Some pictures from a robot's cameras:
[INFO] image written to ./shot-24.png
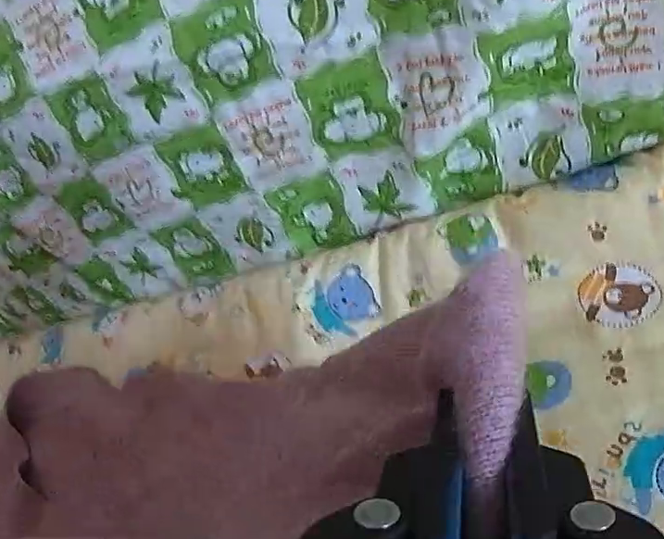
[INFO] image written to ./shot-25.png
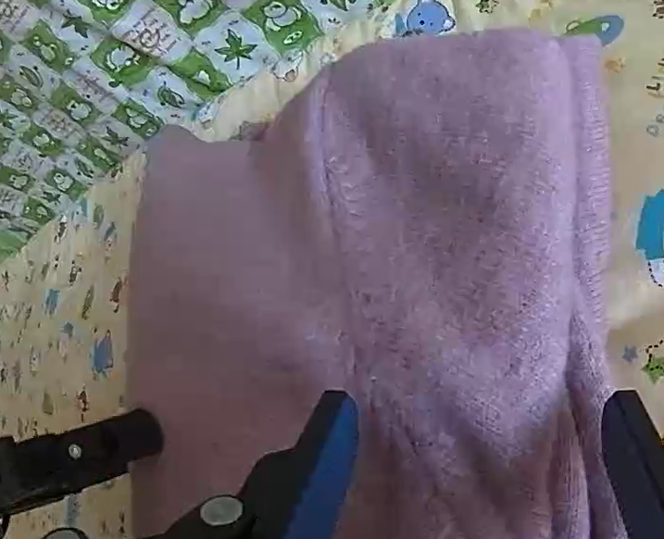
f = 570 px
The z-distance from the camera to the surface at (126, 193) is 44 cm.
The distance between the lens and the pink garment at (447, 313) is 15 cm.
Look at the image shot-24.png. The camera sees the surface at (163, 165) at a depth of 27 cm.
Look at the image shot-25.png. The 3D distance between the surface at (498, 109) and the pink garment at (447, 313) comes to 6 cm.
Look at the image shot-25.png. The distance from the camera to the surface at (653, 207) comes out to 15 cm.
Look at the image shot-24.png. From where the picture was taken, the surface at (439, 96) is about 22 cm away.
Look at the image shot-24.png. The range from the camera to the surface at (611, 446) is 16 cm.
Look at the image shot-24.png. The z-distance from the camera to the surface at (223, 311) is 31 cm.
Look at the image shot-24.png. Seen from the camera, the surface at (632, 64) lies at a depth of 19 cm.
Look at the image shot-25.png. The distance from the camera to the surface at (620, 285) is 15 cm.
